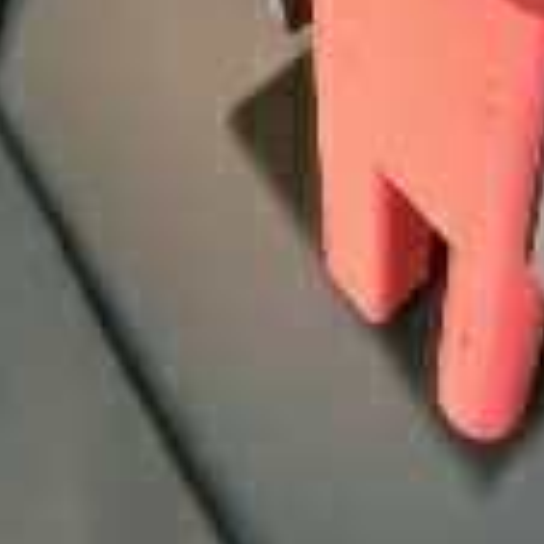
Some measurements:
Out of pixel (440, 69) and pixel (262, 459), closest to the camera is pixel (440, 69).
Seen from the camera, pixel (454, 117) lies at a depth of 134 mm.
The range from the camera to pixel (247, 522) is 311 mm.
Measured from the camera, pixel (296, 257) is 280 mm away.
